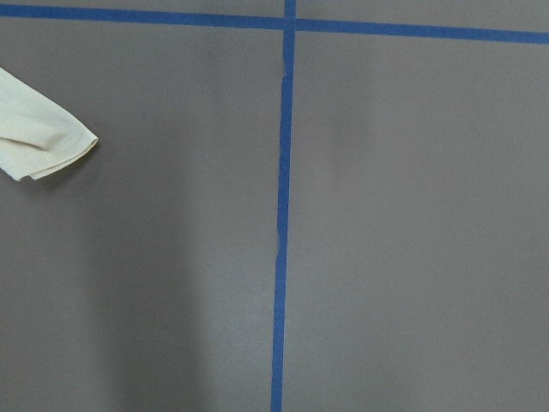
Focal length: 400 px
Is the camera more than 0.8 m away from the surface at 354,54? (yes/no)
=> no
Estimate depth: the surface at 65,268. Give it in m.
=> 0.35
How far does the camera sit from the surface at 448,47? Give it in m.
=> 0.35
Need depth of the surface at 274,107 from the camera. Give it in m.
=> 0.35
Checking: how far is the surface at 363,360 from my camera right now? Give it in m.
=> 0.37
Estimate, in the real 3D scene, the distance from the surface at 65,268 to the surface at 448,47. Give it in m.
=> 0.39
What is the depth value of the surface at 352,233? Give it in m.
=> 0.36
How far into the scene is the surface at 430,178, counting from the camera? Give it in m.
=> 0.36
